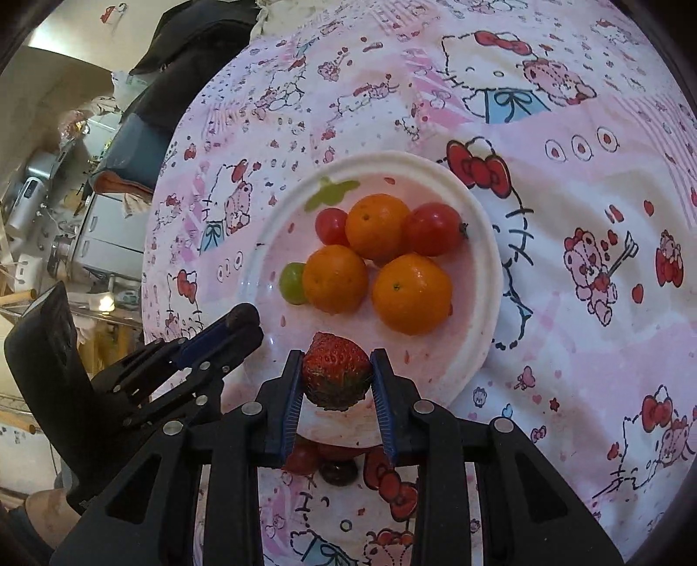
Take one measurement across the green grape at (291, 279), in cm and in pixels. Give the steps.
True size ≈ 3.1 cm
Opposite edges: (291, 262), (293, 304)
Size in pixels = √((293 - 291)² + (304 - 262)²) = 42 px
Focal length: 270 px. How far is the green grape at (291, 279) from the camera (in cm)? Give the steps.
Depth = focal length · true size / size in pixels = 270 · 3.1 / 42 = 19.9 cm
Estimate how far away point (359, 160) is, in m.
0.18
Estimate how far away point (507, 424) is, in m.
0.06
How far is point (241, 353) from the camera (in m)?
0.16
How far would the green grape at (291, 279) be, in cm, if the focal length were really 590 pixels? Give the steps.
Depth = focal length · true size / size in pixels = 590 · 3.1 / 42 = 43.5 cm
